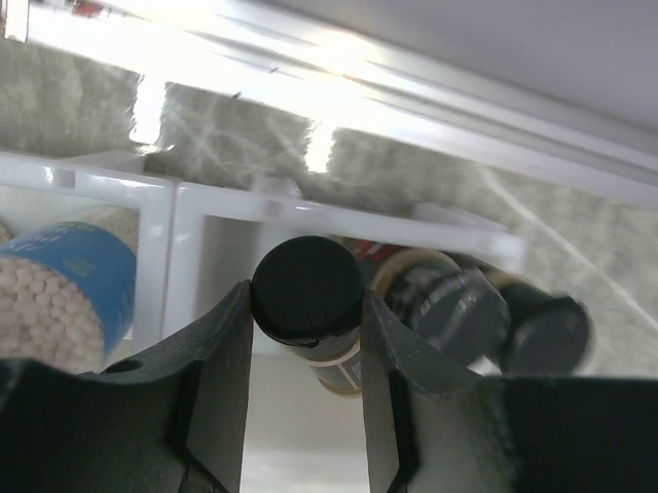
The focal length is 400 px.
camera-to-point at 437,50 distance (mm): 230
the point at 103,235 observed depth (mm): 166
depth to the point at 110,248 (mm): 161
3D distance between the point at 437,50 and the point at 264,248 (mm): 151
the point at 563,229 range from camera (mm): 259
the point at 581,409 depth estimate (mm): 32
estimated depth of the point at 264,248 (mm): 230
